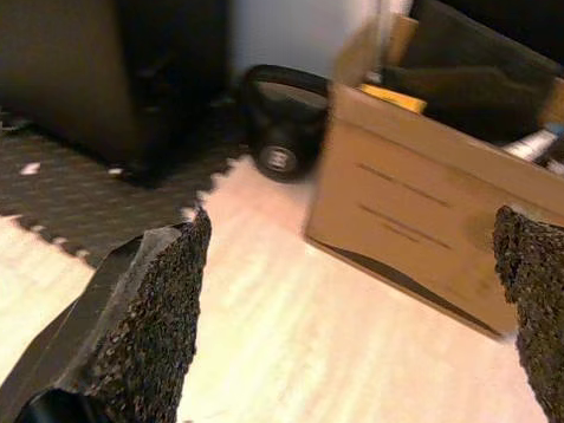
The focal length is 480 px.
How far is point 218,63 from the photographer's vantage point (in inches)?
40.52

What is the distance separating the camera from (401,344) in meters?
0.837

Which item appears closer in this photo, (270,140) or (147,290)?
(147,290)

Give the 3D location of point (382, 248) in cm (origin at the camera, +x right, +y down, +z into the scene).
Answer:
(17.8, 6.5, 84.3)

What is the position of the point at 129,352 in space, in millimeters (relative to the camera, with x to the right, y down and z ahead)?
(-22, 20, 70)

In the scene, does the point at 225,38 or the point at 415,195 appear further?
the point at 225,38

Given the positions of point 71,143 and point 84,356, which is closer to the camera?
point 84,356

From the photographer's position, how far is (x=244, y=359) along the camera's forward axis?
78.5 centimetres

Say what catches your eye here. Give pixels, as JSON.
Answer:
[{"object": "box", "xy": [459, 209]}]

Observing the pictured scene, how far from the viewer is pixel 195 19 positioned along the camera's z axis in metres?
0.870

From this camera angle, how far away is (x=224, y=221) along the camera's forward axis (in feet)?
3.145

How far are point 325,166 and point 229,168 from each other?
0.326 meters

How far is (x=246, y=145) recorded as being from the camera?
1.064 m

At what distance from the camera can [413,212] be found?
2.461 ft

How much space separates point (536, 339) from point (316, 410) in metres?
0.716

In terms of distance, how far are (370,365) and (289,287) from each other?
0.641 feet

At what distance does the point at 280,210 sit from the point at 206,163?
0.186 m

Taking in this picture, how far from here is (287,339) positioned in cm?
81.7
